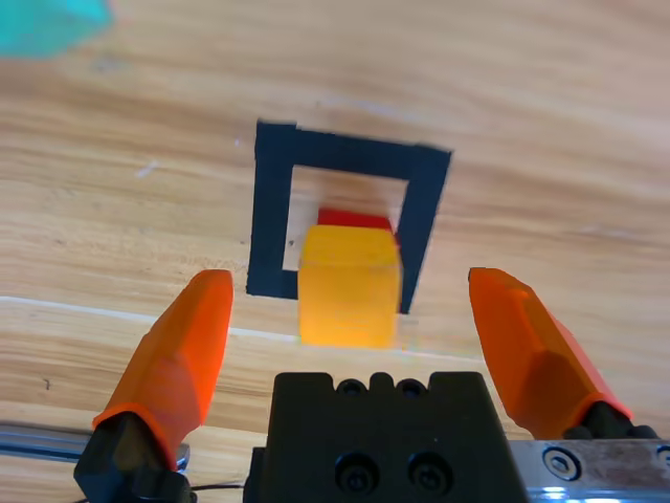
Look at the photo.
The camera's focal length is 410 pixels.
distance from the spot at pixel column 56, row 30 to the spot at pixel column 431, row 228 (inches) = 8.4
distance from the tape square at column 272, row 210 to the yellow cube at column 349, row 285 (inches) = 3.6
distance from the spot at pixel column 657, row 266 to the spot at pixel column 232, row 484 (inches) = 13.3
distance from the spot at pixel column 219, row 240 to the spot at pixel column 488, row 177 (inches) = 6.1
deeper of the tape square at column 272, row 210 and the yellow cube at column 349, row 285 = tape square
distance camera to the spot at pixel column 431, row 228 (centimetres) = 23.3
